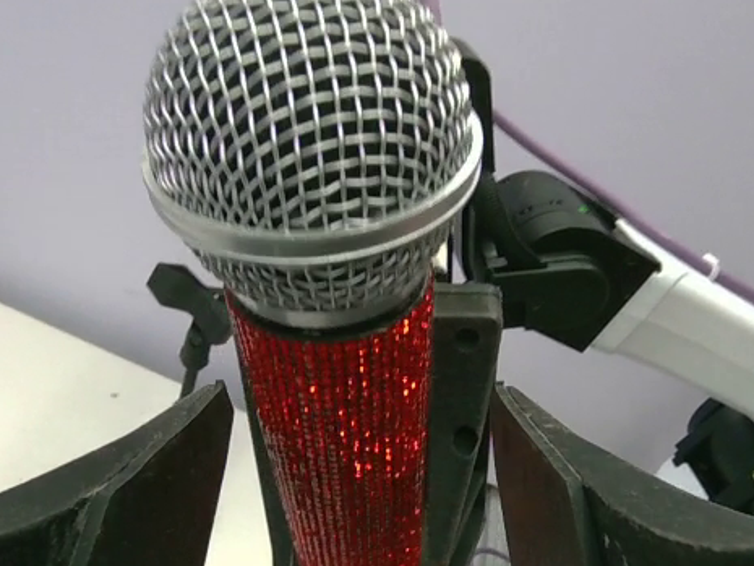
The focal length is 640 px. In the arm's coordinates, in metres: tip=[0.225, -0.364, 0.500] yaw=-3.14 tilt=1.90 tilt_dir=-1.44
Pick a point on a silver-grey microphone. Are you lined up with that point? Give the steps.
Silver-grey microphone: at (315, 140)
Going straight down, the gripper lands at: (305, 531)
Error right in the image ≈ -0.027 m
Error up in the image ≈ -0.028 m (as if seen from straight overhead; perspective puts the point's pixel above the landing spot)
Image right, in the arm's axes = (cos(yaw), sin(yaw)) = (cos(-3.14), sin(-3.14)) = (-1.000, -0.002)
Image up, in the arm's axes = (-sin(yaw), cos(yaw)) = (0.002, -1.000)
Move = error right × image right + error up × image up = -0.027 × (-1.000, -0.002) + (-0.028) × (0.002, -1.000) = (0.027, 0.028) m
Target = tip + move = (0.225, -0.364) + (0.027, 0.028) = (0.252, -0.336) m
Length of the move = √(0.027² + 0.028²) = 0.039 m
Lined up (within 0.02 m)? 0.039 ≥ 0.02, so no
